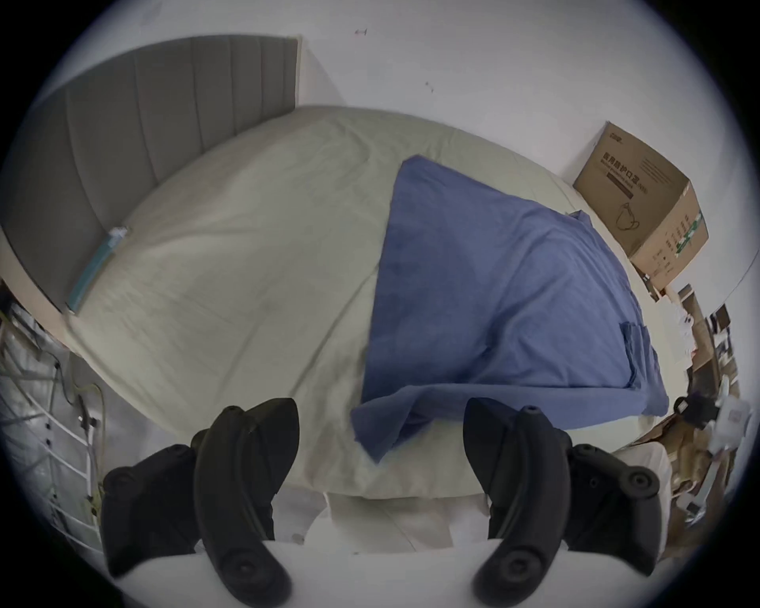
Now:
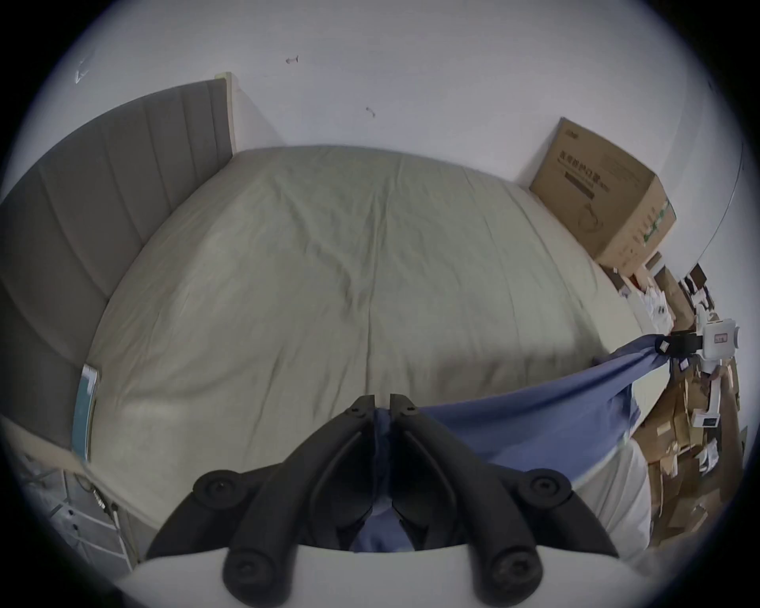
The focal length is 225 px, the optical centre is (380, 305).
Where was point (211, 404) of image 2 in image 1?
[245, 244]
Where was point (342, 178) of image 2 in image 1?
[400, 130]
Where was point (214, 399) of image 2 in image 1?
[250, 240]
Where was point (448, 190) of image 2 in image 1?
[497, 160]
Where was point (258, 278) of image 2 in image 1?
[320, 169]
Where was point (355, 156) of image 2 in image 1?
[412, 121]
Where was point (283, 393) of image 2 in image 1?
[329, 240]
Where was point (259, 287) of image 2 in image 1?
[320, 174]
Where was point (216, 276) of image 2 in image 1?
[278, 166]
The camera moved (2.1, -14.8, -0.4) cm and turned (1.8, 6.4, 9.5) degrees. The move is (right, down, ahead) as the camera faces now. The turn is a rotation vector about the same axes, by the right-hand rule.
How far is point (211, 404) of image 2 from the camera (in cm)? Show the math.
Match in image 1: (245, 244)
Lens distortion: too large to triangulate
Estimated depth: about 19.8 cm
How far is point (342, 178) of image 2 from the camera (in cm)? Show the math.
Match in image 1: (400, 130)
Lens distortion: too large to triangulate
Estimated depth: about 56.0 cm
